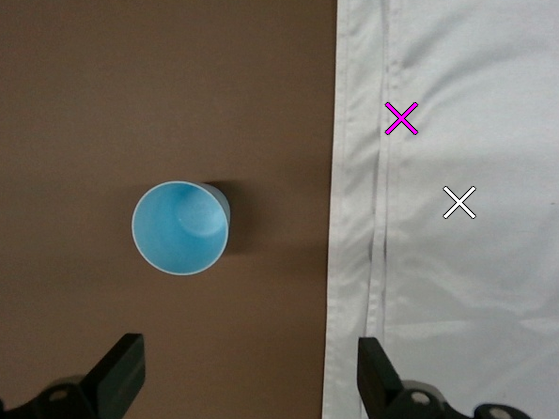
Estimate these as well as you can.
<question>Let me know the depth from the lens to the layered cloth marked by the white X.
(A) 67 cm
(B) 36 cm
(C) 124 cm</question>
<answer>B</answer>
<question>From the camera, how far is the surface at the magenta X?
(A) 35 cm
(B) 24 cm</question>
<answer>A</answer>
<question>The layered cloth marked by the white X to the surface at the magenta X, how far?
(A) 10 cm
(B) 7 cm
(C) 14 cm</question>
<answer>A</answer>
